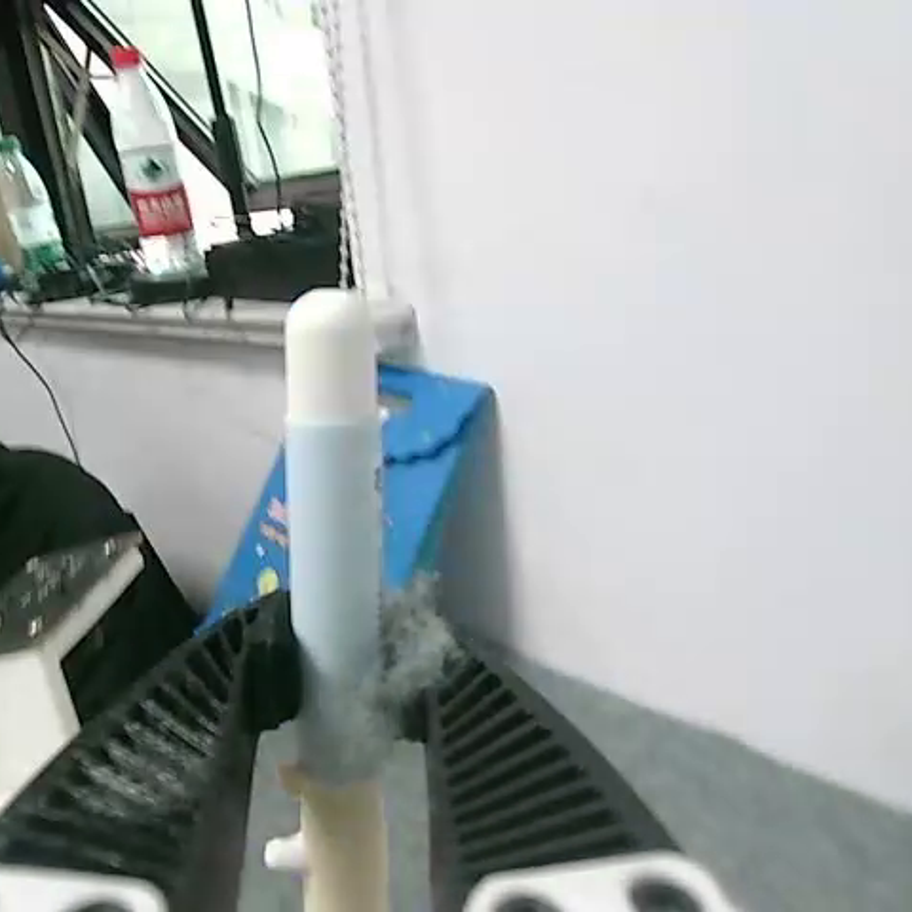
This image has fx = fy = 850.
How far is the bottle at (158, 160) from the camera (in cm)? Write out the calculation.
Actual span ~ 5.7 cm
Edge pixels: (123, 170), (178, 156)
Span in the image = sqrt((178 - 123)**2 + (170 - 156)**2) = 57 px
Depth = focal length * actual span / span in the image = 850 * 5.7 / 57 = 85.0 cm
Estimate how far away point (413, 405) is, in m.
0.635
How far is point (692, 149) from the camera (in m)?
0.458
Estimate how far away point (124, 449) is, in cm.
103.6
